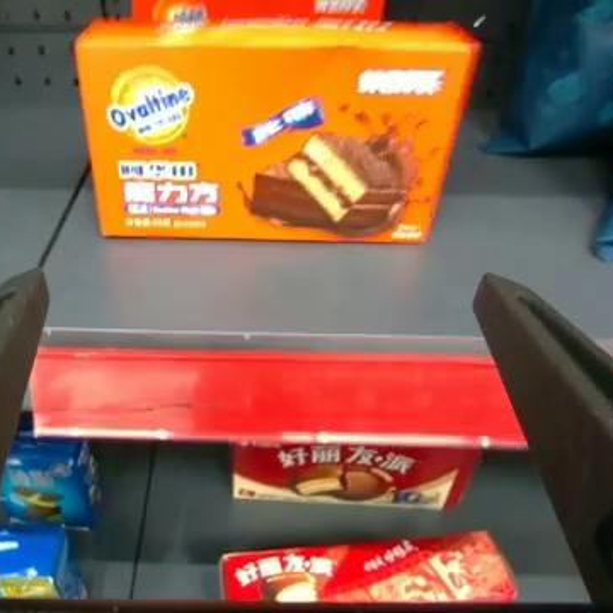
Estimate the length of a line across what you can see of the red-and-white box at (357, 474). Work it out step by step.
True span ≈ 27.7 cm
Edge pixels: (233, 470), (469, 479)
Span in pixels = √((469 − 233)² + (479 − 470)²) = 236 px
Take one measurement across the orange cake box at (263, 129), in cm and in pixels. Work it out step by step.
True span ≈ 18.9 cm
Edge pixels: (87, 126), (455, 133)
Span in pixels = √((455 − 87)² + (133 − 126)²) = 368 px
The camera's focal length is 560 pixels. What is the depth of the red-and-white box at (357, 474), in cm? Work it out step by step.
Distance from the camera = focal length × true span / span in pixels = 560 × 27.7 / 236 = 65.7 cm
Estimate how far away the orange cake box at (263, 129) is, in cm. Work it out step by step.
Distance from the camera = focal length × true span / span in pixels = 560 × 18.9 / 368 = 28.8 cm
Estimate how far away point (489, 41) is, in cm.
47.2
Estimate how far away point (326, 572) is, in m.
0.503
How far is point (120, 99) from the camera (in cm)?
28.4
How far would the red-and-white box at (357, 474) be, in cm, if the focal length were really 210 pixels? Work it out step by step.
Distance from the camera = focal length × true span / span in pixels = 210 × 27.7 / 236 = 24.6 cm
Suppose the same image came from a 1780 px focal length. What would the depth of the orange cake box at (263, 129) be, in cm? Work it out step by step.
Distance from the camera = focal length × true span / span in pixels = 1780 × 18.9 / 368 = 91.4 cm
